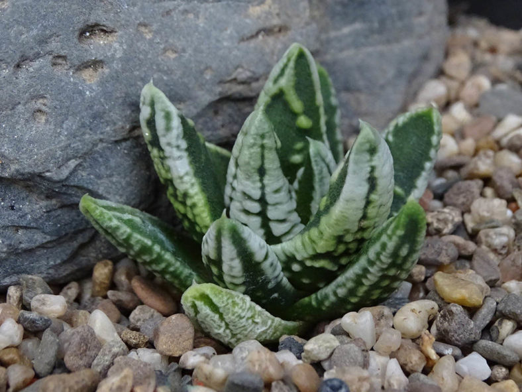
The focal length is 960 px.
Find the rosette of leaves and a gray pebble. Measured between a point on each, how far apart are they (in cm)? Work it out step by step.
Rosette of leaves: pixel (278, 208), depth ≈ 17.4 cm
Gray pebble: pixel (46, 354), depth ≈ 16.3 cm
Offset in the image plane ≈ 4.7 cm
Depth offset = 17.4 - 16.3 = 1.1 cm
Distance = √(offset in the image plane² + depth offset²) = √(4.7² + 1.1²) = 4.8 cm
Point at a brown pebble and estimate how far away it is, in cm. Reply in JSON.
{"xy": [154, 296], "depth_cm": 18.6}
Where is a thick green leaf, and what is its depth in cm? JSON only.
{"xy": [343, 215], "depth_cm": 15.9}
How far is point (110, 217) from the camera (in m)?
0.167
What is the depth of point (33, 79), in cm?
17.5
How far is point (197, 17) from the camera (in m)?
0.193
